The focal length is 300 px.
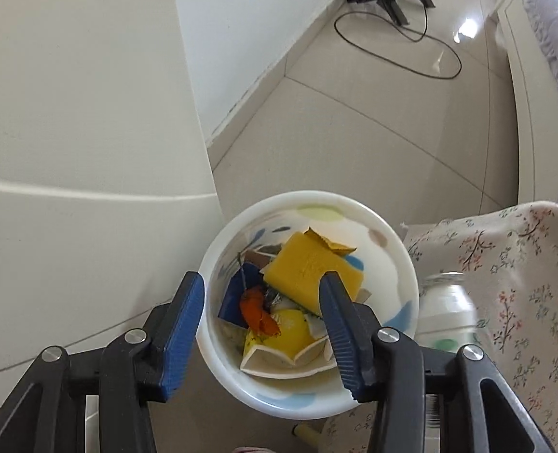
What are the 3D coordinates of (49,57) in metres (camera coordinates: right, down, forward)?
(-0.067, -0.048, 0.056)

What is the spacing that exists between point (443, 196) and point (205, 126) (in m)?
0.528

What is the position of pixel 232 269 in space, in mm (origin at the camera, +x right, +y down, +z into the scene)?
(-46, 43, 291)

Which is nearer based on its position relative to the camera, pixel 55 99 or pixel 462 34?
pixel 55 99

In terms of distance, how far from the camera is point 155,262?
0.220m

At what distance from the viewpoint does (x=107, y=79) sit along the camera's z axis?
0.086 m

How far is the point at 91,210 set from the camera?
4.51 inches

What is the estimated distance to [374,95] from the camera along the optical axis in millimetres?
649

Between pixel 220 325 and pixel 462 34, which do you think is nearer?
pixel 220 325

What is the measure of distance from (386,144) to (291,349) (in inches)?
20.20

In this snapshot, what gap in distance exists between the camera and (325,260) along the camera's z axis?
0.279m

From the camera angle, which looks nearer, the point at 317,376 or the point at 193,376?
the point at 317,376

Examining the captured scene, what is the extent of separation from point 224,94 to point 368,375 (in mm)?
457

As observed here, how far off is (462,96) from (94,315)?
96.6cm

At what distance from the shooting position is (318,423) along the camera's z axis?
0.459m

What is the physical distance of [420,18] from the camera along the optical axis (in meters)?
0.789

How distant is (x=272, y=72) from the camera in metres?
0.557
